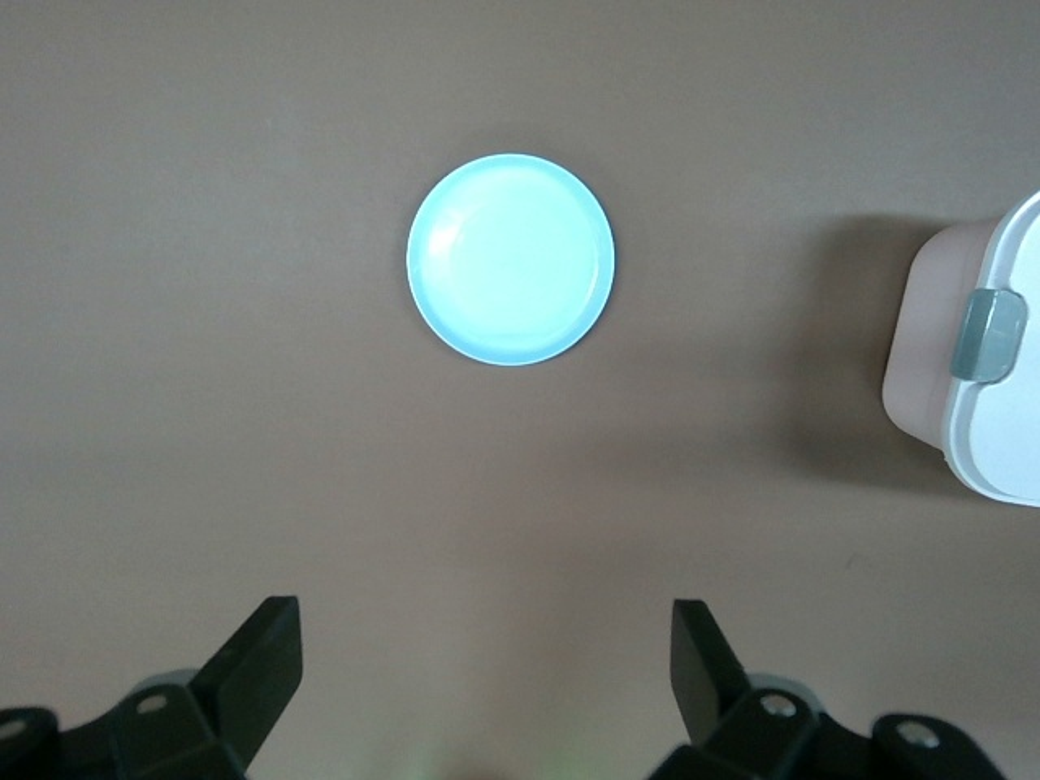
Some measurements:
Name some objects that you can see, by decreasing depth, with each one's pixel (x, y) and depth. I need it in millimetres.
- light blue plate: [511, 259], 577 mm
- white plastic container: [962, 377], 452 mm

